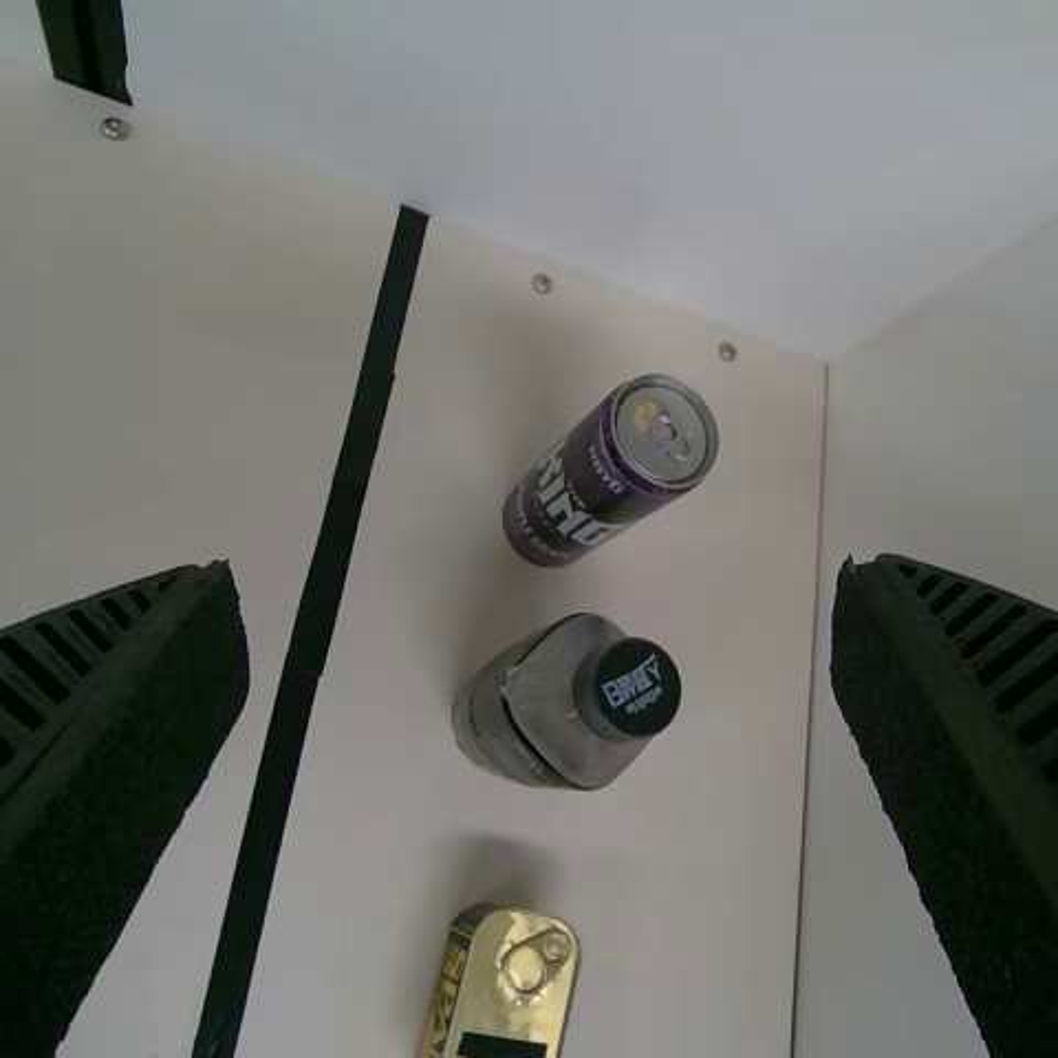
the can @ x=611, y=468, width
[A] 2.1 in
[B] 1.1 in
A
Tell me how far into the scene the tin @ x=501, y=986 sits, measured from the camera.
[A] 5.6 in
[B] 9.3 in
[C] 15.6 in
C
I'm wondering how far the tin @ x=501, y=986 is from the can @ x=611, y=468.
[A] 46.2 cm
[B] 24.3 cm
B
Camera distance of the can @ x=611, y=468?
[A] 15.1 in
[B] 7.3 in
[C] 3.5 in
A
